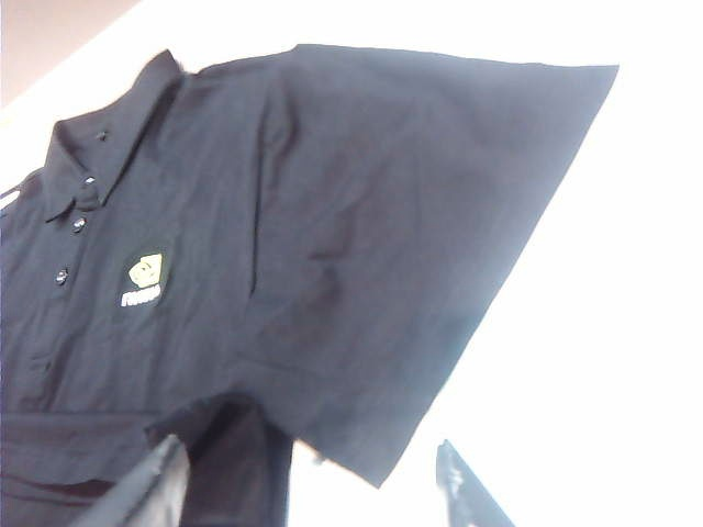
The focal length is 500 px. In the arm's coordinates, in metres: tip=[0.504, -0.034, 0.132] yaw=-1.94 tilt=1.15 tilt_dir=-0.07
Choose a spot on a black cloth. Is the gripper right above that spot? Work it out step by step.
Black cloth: pixel (291, 230)
Where the gripper would land: (489, 495)
Offset right in the picture ≈ -0.092 m
Offset up in the picture ≈ 0.130 m
Picture right, in the arm's axes = (cos(yaw), sin(yaw)) = (cos(-1.94), sin(-1.94)) = (-0.361, -0.933)
Picture up, in the arm's axes = (-sin(yaw), cos(yaw)) = (0.933, -0.361)
Move = offset right * picture right + offset up * picture up = -0.092 * (-0.361, -0.933) + 0.130 * (0.933, -0.361) = (0.155, 0.039) m
Goal = tip + move = (0.504, -0.034) + (0.155, 0.039) = (0.659, 0.005) m
Distance to move = sqrt(0.155^2 + 0.039^2) = 0.160 m
Lined up (within 0.02 m)? 0.160 >= 0.02, so no
